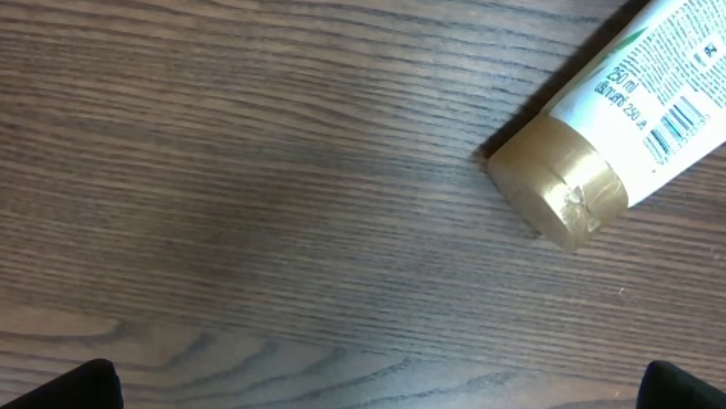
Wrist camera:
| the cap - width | 45 millimetres |
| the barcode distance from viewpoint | 170 millimetres |
